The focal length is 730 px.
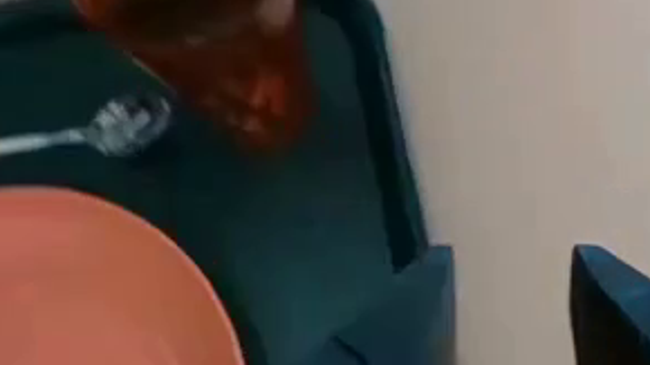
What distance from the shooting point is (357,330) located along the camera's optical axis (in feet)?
0.258

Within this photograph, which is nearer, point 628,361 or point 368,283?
point 628,361

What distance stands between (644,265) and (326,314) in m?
0.179

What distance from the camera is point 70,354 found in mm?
401

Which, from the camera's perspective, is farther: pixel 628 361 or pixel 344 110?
pixel 344 110

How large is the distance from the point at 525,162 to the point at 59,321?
26.6 centimetres

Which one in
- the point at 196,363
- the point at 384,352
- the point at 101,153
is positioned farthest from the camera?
the point at 101,153

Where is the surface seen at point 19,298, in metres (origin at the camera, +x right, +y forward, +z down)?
(-0.156, 0.417, 0.061)

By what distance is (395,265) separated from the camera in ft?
1.323

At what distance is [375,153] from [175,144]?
0.384 ft

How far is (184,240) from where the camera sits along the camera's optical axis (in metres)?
0.429

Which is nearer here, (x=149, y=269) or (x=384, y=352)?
(x=384, y=352)

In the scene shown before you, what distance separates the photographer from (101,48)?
1.548 feet

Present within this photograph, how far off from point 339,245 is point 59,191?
0.506 ft

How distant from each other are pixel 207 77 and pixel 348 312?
0.153 meters

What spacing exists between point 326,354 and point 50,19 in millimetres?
454

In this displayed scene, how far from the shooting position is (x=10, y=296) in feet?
1.369

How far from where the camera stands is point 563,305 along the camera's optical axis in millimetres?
386

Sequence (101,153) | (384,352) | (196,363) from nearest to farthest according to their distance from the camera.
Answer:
(384,352) → (196,363) → (101,153)

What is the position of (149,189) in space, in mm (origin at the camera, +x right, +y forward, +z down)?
(-97, 441, 4)

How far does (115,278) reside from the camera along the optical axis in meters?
0.414

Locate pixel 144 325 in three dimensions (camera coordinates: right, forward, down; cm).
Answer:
(-9.0, 40.1, 7.4)

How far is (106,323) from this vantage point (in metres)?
0.405
